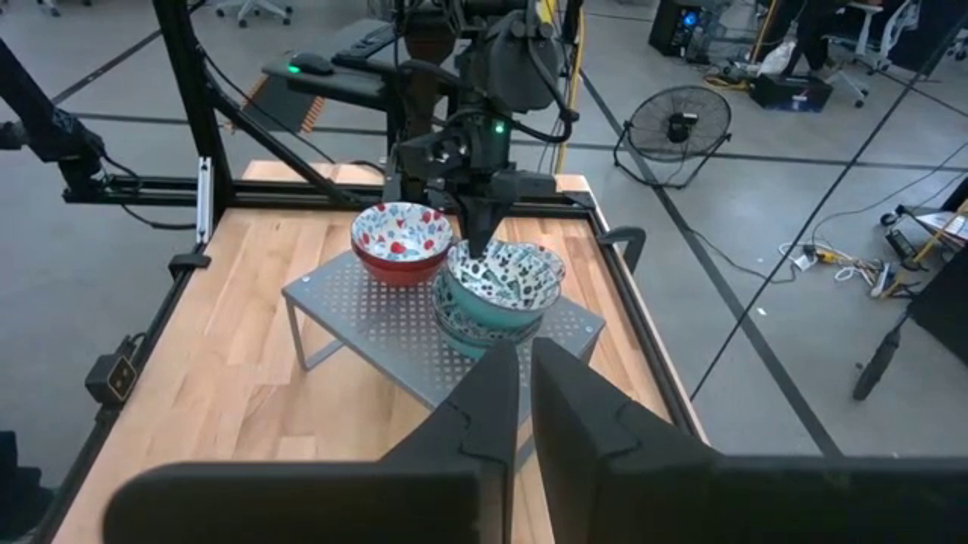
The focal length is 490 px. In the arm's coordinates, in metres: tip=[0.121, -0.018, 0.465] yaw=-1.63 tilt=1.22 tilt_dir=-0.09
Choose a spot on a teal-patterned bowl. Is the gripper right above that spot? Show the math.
Teal-patterned bowl: at (505, 284)
Spot straight below the gripper: below the picture
Offset right in the picture: about 0.041 m
Offset up in the picture: about 0.316 m
Picture right, in the arm's axes = (cos(yaw), sin(yaw)) = (cos(-1.63), sin(-1.63)) = (-0.059, -0.998)
Picture up, in the arm's axes = (-sin(yaw), cos(yaw)) = (0.998, -0.059)
Move = offset right * picture right + offset up * picture up = 0.041 * (-0.059, -0.998) + 0.316 * (0.998, -0.059) = (0.313, -0.060) m
Goal = tip + move = (0.121, -0.018) + (0.313, -0.060) = (0.434, -0.078) m
Distance to move = sqrt(0.313^2 + (-0.060)^2) = 0.319 m
Lined up (within 0.02 m)? 0.319 >= 0.02, so no
